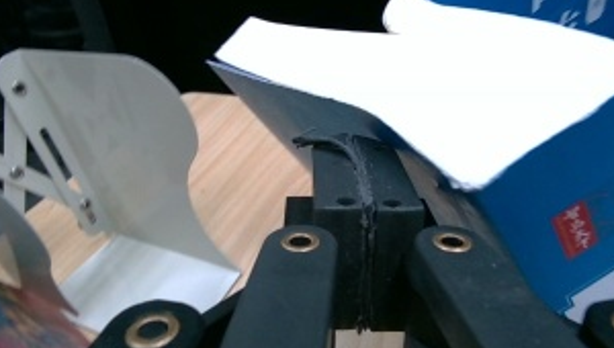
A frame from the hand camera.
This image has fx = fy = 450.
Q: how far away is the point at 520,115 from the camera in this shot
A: 0.097 m
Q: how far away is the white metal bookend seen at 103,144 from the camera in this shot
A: 0.325 m
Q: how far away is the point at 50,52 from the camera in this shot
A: 0.292 m
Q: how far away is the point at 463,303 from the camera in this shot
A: 0.061 m
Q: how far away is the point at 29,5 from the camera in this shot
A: 1.780 m
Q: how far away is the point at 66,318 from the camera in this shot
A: 0.321 m
